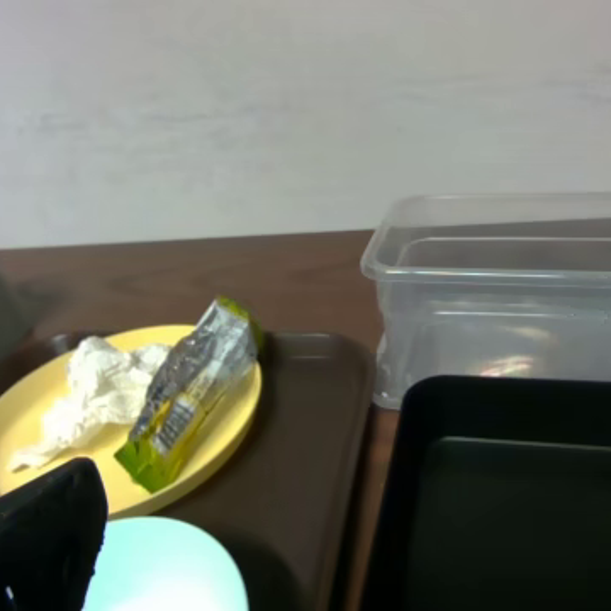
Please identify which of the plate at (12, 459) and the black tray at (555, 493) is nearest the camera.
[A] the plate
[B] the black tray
B
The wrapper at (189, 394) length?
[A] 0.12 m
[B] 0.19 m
A
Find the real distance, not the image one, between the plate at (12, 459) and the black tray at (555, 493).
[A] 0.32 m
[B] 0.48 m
A
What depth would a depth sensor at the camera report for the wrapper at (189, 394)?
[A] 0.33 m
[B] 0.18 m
A
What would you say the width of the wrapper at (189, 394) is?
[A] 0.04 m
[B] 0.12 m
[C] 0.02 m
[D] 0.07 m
A
